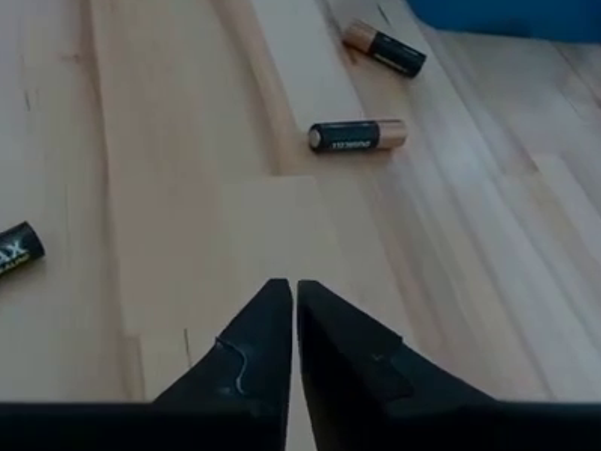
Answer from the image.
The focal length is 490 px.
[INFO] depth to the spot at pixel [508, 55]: 35 cm.
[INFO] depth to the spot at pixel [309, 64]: 27 cm.
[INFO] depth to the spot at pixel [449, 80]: 31 cm.
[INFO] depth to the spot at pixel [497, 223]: 25 cm.
